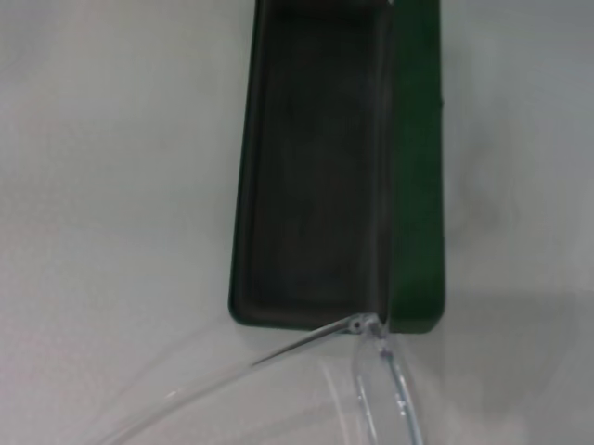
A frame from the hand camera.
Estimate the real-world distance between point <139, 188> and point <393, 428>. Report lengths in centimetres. approximately 15.5cm
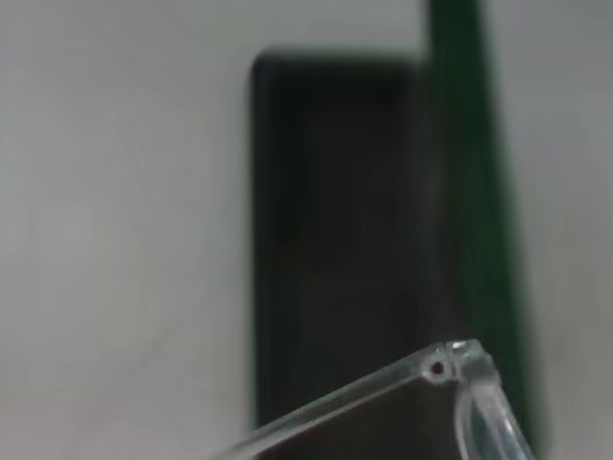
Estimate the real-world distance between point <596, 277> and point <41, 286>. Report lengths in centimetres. approximately 19.5cm
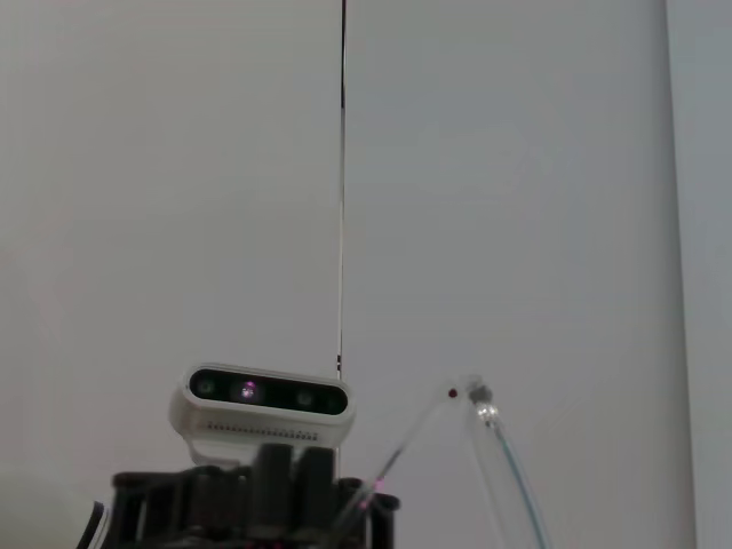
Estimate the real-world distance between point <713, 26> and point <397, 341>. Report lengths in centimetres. approximately 45.0cm
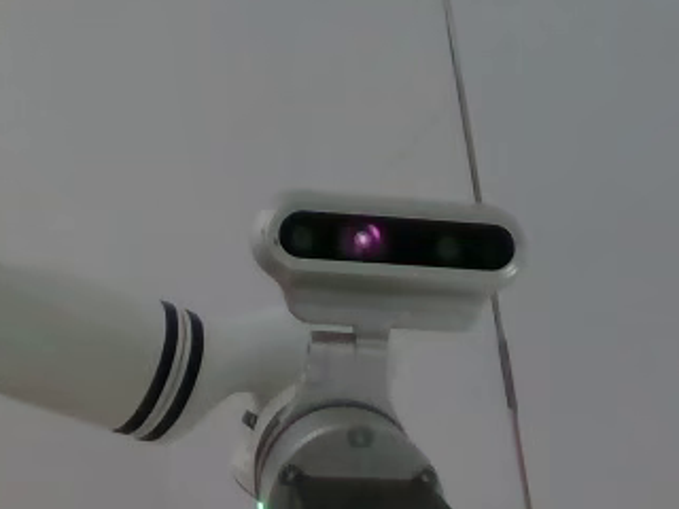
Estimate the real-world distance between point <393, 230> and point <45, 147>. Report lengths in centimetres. approximately 45.3cm
